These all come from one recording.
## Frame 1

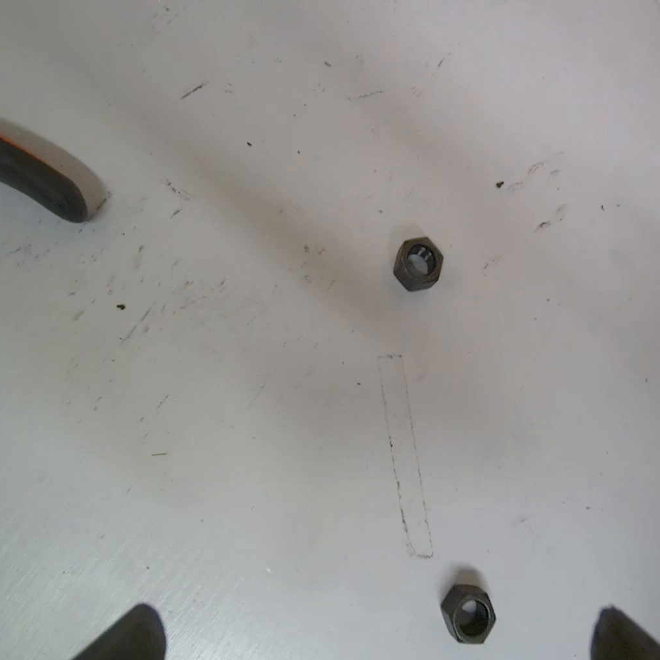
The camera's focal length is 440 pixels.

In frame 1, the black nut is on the right.
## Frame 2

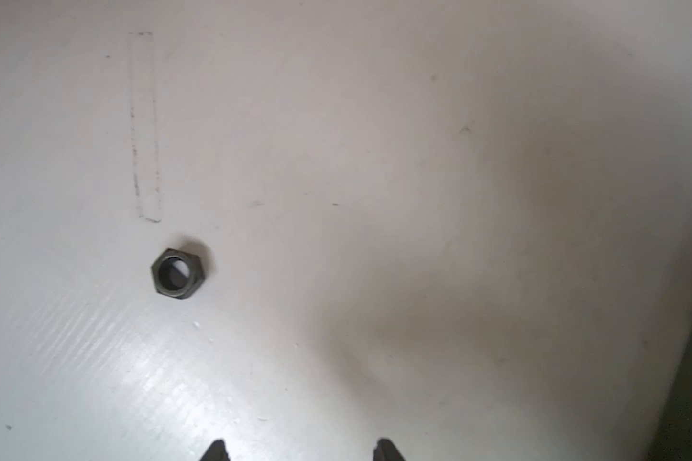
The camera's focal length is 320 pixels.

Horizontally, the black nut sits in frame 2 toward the left.
